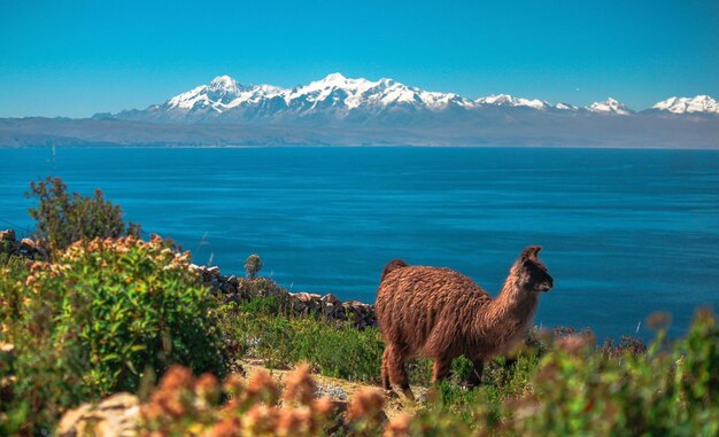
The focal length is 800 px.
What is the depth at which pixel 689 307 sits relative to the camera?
4706 cm

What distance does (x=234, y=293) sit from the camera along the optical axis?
57.7 feet

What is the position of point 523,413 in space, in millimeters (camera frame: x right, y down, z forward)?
(979, 1168, 4812)

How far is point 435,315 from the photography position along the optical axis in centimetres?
957

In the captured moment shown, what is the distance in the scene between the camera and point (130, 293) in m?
5.54

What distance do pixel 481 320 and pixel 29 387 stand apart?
5585 millimetres

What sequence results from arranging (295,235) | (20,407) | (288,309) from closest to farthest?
(20,407) → (288,309) → (295,235)

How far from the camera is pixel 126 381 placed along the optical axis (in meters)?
5.56

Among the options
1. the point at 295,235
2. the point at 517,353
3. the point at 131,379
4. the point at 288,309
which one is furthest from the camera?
the point at 295,235

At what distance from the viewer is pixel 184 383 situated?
11.9 feet

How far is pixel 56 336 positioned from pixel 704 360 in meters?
3.99

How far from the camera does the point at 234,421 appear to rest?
3.41 meters

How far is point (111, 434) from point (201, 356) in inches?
76.8

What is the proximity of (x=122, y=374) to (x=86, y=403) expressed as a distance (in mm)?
489

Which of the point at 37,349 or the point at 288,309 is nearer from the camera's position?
the point at 37,349

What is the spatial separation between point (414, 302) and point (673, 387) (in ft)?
17.5

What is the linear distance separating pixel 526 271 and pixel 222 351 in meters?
4.02

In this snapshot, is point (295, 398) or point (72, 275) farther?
point (72, 275)

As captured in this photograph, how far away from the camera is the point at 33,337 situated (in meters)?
5.51

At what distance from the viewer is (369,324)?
62.8ft

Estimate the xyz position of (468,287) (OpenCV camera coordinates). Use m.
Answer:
(1.31, 0.83, 9.70)

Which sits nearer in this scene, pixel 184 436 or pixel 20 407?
pixel 184 436

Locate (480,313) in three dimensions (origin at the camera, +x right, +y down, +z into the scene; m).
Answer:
(1.41, 1.11, 9.39)
